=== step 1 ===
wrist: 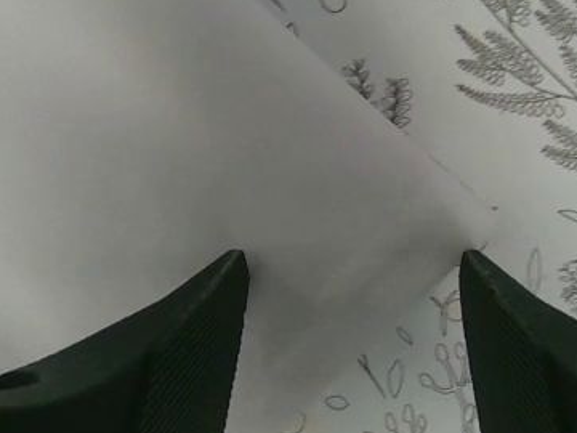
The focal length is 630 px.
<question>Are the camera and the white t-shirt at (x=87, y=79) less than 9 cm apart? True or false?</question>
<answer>False.</answer>
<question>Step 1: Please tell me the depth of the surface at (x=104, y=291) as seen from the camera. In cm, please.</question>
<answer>15.7 cm.</answer>
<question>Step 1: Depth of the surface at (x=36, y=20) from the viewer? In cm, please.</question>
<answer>13.5 cm.</answer>
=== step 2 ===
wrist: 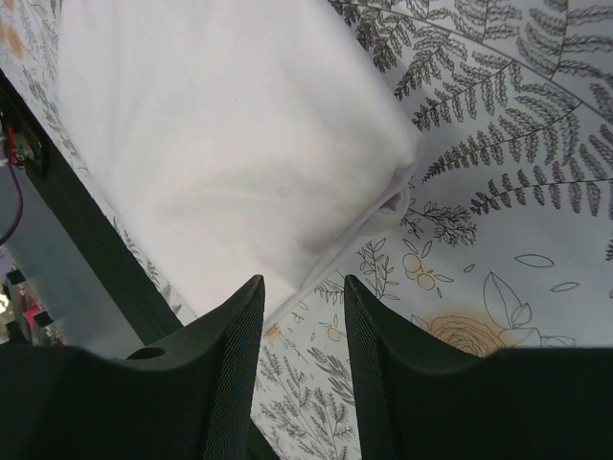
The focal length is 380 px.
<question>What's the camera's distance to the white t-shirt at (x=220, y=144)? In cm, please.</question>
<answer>17.7 cm.</answer>
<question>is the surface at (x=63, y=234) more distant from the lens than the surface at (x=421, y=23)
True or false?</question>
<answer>True.</answer>
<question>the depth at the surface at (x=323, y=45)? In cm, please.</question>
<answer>12.3 cm.</answer>
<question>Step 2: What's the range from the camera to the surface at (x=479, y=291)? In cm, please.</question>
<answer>15.6 cm.</answer>
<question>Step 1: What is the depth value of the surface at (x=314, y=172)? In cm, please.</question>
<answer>14.9 cm.</answer>
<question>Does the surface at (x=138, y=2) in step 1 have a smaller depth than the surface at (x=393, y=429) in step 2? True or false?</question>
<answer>False.</answer>
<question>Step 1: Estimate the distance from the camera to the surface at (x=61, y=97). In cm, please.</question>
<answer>14.1 cm.</answer>
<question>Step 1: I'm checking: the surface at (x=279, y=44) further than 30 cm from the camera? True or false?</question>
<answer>False.</answer>
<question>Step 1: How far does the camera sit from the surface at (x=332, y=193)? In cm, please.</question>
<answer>15.1 cm.</answer>
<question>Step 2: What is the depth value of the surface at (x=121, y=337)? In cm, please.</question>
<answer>49.6 cm.</answer>
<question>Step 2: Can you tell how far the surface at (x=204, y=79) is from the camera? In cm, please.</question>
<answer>17.3 cm.</answer>
